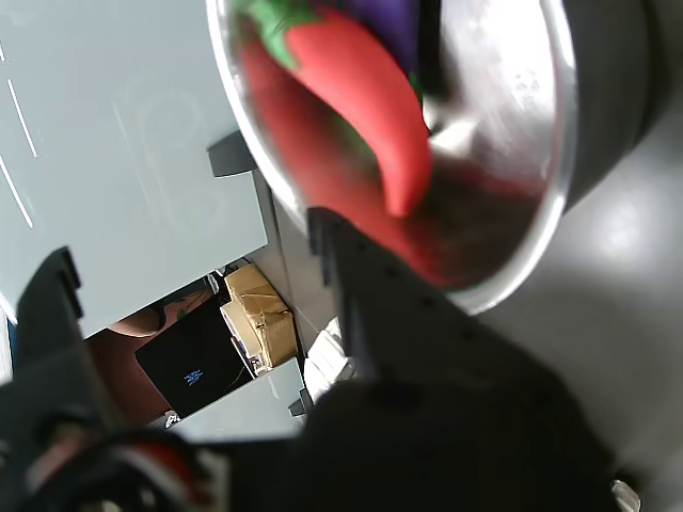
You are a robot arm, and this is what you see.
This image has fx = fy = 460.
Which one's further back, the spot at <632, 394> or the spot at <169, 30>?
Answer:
the spot at <169, 30>
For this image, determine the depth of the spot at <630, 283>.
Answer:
0.192 m
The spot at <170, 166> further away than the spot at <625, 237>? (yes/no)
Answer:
yes
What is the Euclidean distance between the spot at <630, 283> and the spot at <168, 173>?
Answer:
0.448 m
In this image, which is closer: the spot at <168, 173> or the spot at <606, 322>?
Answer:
the spot at <606, 322>
